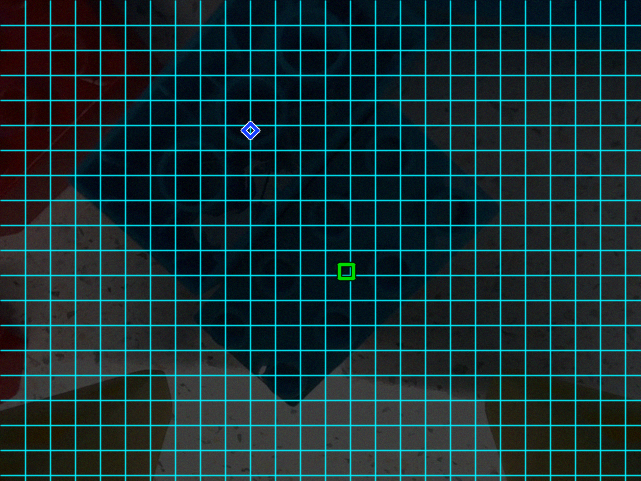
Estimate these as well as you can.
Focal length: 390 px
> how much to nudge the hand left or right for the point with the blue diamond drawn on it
1.6 cm left, roughly.
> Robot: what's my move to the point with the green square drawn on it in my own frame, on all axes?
The fingertips need to go 0.4 cm right, 3.1 cm up and 0.3 cm forward.
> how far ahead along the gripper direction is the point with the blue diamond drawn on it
Still 1.6 cm.
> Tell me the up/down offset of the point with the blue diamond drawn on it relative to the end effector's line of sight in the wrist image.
Offset is 5.7 cm up.
